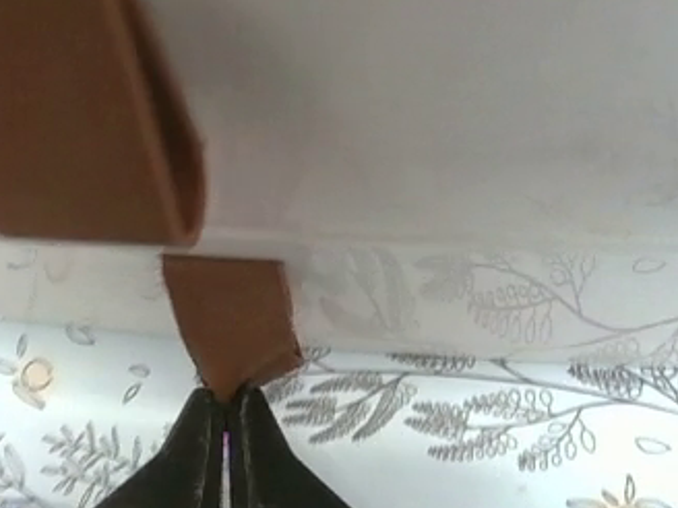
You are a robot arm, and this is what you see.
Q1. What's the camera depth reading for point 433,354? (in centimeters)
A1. 17.3 centimetres.

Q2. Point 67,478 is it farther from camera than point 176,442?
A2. Yes.

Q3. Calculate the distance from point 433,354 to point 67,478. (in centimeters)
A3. 8.7 centimetres.

